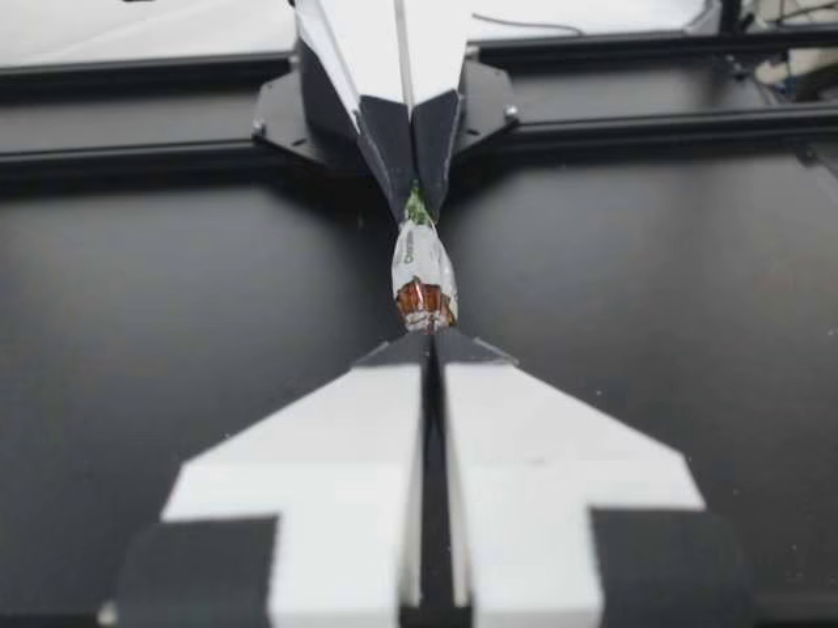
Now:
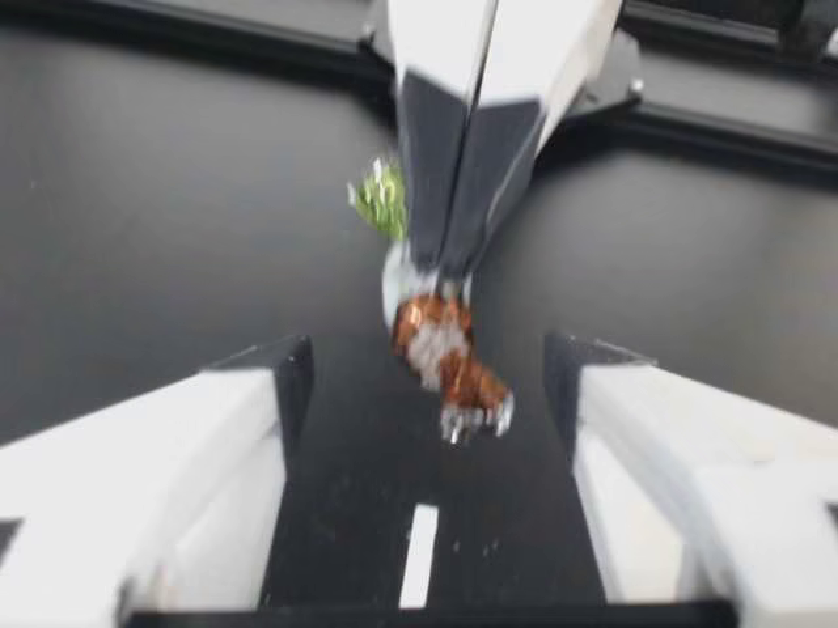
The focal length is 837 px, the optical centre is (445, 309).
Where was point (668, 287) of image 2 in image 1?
[576, 280]
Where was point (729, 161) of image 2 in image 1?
[612, 155]
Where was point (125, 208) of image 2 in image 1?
[73, 338]
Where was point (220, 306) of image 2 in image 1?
[176, 402]
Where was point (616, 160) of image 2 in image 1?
[509, 180]
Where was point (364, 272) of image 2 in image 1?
[300, 338]
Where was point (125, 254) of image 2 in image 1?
[81, 378]
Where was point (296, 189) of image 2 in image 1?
[224, 281]
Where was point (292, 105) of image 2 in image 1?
[207, 208]
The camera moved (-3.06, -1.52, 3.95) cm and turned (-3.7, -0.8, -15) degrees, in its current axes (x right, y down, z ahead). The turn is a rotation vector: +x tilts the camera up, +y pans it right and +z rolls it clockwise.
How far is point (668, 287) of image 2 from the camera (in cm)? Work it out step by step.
Same point in image 1: (576, 280)
Lens distortion: small
With the camera's turn undone = (576, 280) rotated by (3.7, 0.8, 15) degrees = (598, 263)
Disparity in x = 598 - 668 = -70 px
Pixels from centre = 598 - 445 = 153 px
Depth = (focal length * move right - pixels from centre * move ahead) / disparity = (837 * (-3.06) - 153 * 3.95) / (-70) = (-2561.22 - 604.35) / (-70) = -3165.57 / (-70) = 45.2 cm
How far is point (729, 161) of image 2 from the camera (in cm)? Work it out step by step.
Same point in image 1: (612, 155)
Lens distortion: small
With the camera's turn undone = (612, 155) rotated by (3.7, 0.8, 15) degrees = (668, 150)
Disparity in x = 668 - 729 = -61 px
Pixels from centre = 668 - 445 = 223 px
Depth = (focal length * move right - pixels from centre * move ahead) / disparity = (837 * (-3.06) - 223 * 3.95) / (-61) = (-2561.22 - 880.85) / (-61) = -3442.07 / (-61) = 56.4 cm
